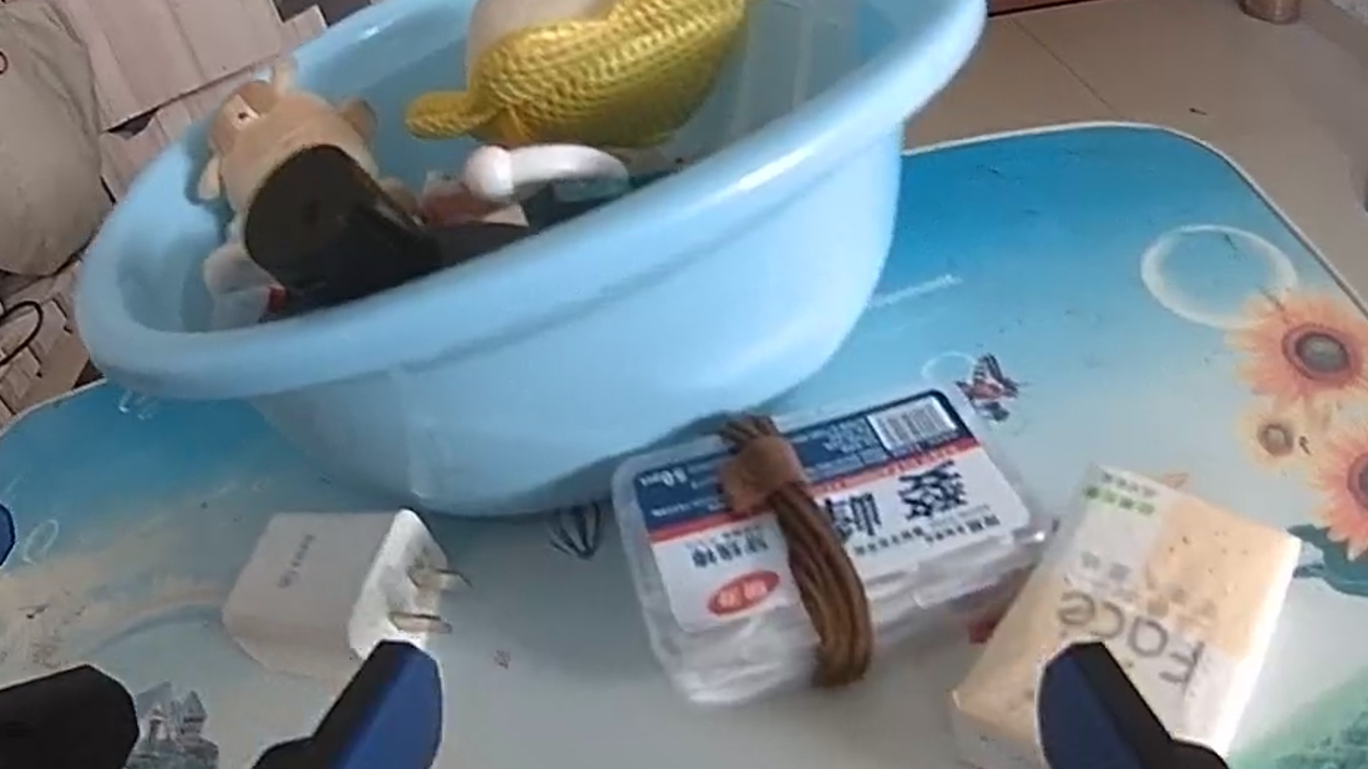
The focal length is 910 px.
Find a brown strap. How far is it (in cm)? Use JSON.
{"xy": [763, 477], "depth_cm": 17.2}
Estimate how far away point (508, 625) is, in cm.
20.2
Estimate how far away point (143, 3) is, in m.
0.746
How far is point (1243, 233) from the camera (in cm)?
24.7
